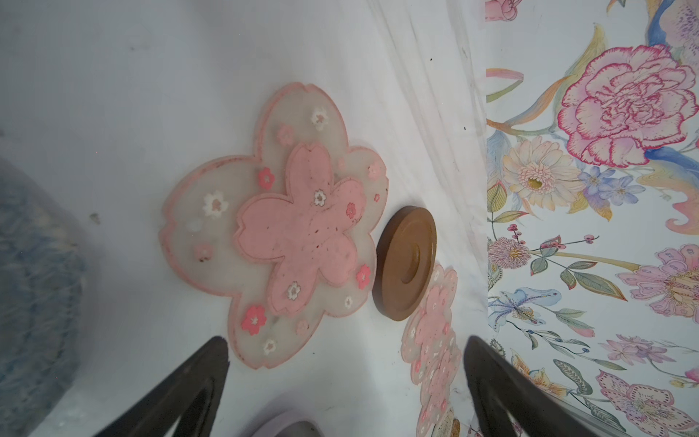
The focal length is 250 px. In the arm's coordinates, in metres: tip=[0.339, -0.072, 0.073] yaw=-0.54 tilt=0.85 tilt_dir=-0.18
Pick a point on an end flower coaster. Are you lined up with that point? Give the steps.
End flower coaster: at (288, 230)
Where the gripper would land if lowered vertically: (259, 294)
Offset right in the picture ~ 0.020 m
Offset up in the picture ~ 0.031 m
Picture right, in the arm's axes = (cos(yaw), sin(yaw)) = (cos(-0.54), sin(-0.54)) = (0.858, -0.514)
Picture up, in the arm's axes = (-sin(yaw), cos(yaw)) = (0.514, 0.858)
Move = offset right * picture right + offset up * picture up = 0.020 * (0.858, -0.514) + 0.031 * (0.514, 0.858) = (0.033, 0.016) m
Goal = tip + move = (0.339, -0.072) + (0.033, 0.016) = (0.372, -0.056) m
Distance to move = sqrt(0.033**2 + 0.016**2) = 0.037 m
Lined up (within 0.02 m)? 0.037 >= 0.02, so no
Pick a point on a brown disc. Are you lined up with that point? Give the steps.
Brown disc: at (406, 265)
Where the gripper would land if lowered vertically: (259, 294)
Offset right in the picture ~ 0.152 m
Offset up in the picture ~ -0.029 m (as if seen from straight overhead; perspective puts the point's pixel above the landing spot)
Picture right, in the arm's axes = (cos(yaw), sin(yaw)) = (cos(-0.54), sin(-0.54)) = (0.858, -0.514)
Picture up, in the arm's axes = (-sin(yaw), cos(yaw)) = (0.514, 0.858)
Move = offset right * picture right + offset up * picture up = 0.152 * (0.858, -0.514) + (-0.029) * (0.514, 0.858) = (0.116, -0.103) m
Goal = tip + move = (0.339, -0.072) + (0.116, -0.103) = (0.455, -0.175) m
Distance to move = sqrt(0.116**2 + (-0.103)**2) = 0.155 m
Lined up (within 0.02 m)? 0.155 >= 0.02, so no
